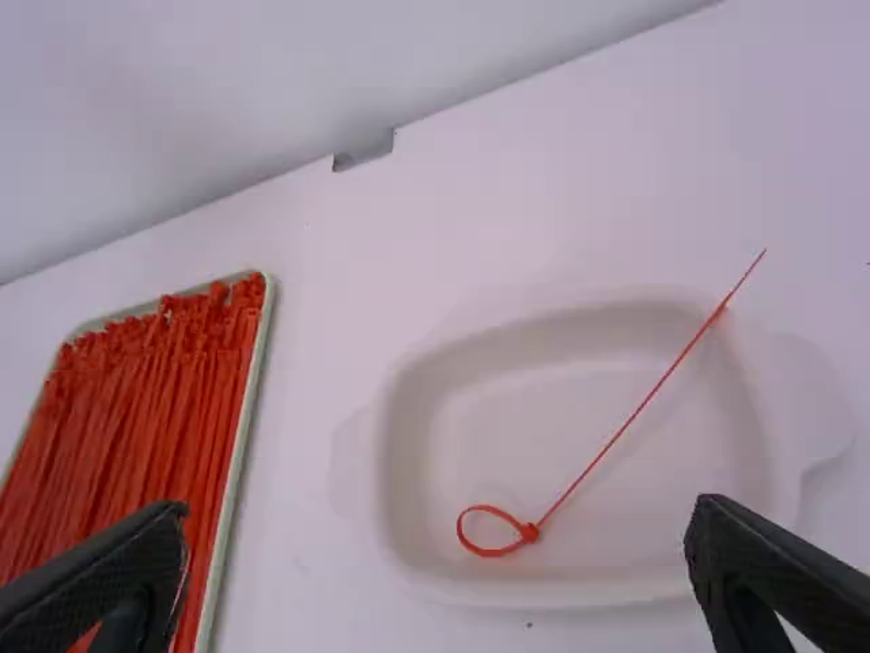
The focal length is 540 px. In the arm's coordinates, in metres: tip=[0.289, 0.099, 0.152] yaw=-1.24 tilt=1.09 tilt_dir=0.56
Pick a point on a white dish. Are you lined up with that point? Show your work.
White dish: pixel (598, 578)
Spot straight below the gripper: (609, 620)
Offset right in the image ≈ 0.002 m
Offset up in the image ≈ 0.014 m
Image right, in the arm's axes = (cos(yaw), sin(yaw)) = (cos(-1.24), sin(-1.24)) = (0.325, -0.946)
Image up, in the arm's axes = (-sin(yaw), cos(yaw)) = (0.946, 0.325)
Move = offset right · image right + offset up · image up = 0.002 · (0.325, -0.946) + 0.014 · (0.946, 0.325) = (0.014, 0.003) m
Target = tip + move = (0.289, 0.099) + (0.014, 0.003) = (0.303, 0.102) m
Length of the move = √(0.014² + 0.003²) = 0.014 m
Lined up (within 0.02 m)? 0.014 < 0.02, so yes
